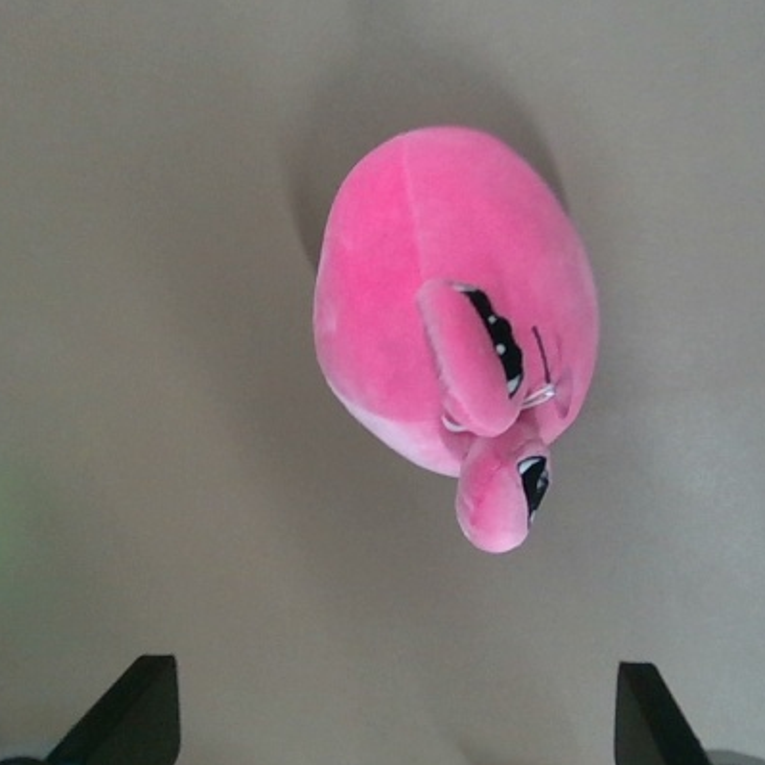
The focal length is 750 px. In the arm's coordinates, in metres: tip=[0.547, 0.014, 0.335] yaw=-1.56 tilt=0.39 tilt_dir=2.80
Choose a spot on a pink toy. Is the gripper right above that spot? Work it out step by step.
Pink toy: at (459, 323)
Going straight down, the gripper lands at: (465, 429)
Gap right in the picture ≈ -0.004 m
Gap up in the picture ≈ 0.040 m
Picture right, in the arm's axes = (cos(yaw), sin(yaw)) = (cos(-1.56), sin(-1.56)) = (0.011, -1.000)
Picture up, in the arm's axes = (-sin(yaw), cos(yaw)) = (1.000, 0.011)
Move = gap right · picture right + gap up · picture up = -0.004 · (0.011, -1.000) + 0.040 · (1.000, 0.011) = (0.040, 0.004) m
Target = tip + move = (0.547, 0.014) + (0.040, 0.004) = (0.587, 0.018) m
Length of the move = √(0.040² + 0.004²) = 0.040 m
Lined up (within 0.02 m)? 0.040 ≥ 0.02, so no
